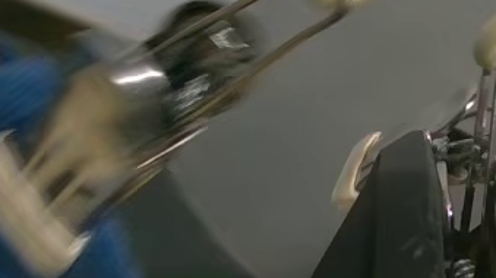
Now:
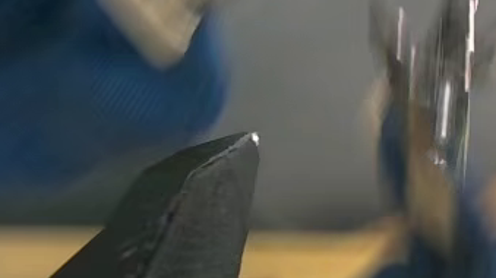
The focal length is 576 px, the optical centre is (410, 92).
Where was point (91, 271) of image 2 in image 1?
on the gripper
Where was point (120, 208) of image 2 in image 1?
on the gripper
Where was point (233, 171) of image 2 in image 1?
on the gripper
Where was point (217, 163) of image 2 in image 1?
on the gripper
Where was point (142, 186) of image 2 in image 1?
on the gripper
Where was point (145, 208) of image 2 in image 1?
on the gripper
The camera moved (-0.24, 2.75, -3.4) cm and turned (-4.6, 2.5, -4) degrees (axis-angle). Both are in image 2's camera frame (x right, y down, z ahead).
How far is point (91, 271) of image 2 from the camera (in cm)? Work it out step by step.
Match in image 1: it moves with the camera, so can't triangulate
Depth by eye ≈ 6.3 cm
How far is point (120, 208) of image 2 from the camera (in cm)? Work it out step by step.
Match in image 1: it moves with the camera, so can't triangulate
Depth by eye ≈ 7.2 cm
